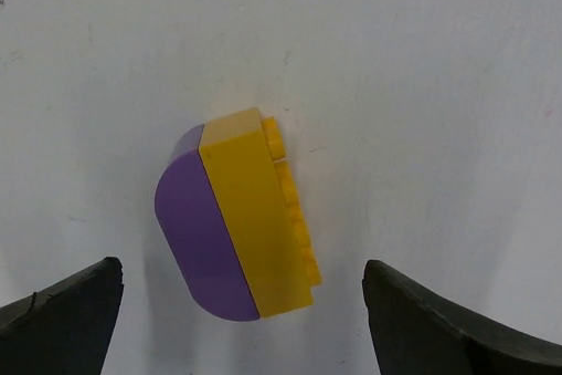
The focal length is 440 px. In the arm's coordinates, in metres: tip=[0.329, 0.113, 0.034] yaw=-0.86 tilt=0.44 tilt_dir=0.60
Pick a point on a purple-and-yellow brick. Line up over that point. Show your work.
Purple-and-yellow brick: pixel (234, 220)
Spot straight below the gripper: (240, 268)
Offset right in the image ≈ -0.002 m
Offset up in the image ≈ 0.021 m
Image right, in the arm's axes = (cos(yaw), sin(yaw)) = (cos(-0.86), sin(-0.86)) = (0.652, -0.758)
Image up, in the arm's axes = (-sin(yaw), cos(yaw)) = (0.758, 0.652)
Move = offset right × image right + offset up × image up = -0.002 × (0.652, -0.758) + 0.021 × (0.758, 0.652) = (0.015, 0.015) m
New position = tip + move = (0.329, 0.113) + (0.015, 0.015) = (0.344, 0.128) m
Distance to move = √(0.015² + 0.015²) = 0.021 m
Lined up before the move (within 0.02 m)? 0.021 ≥ 0.02, so no
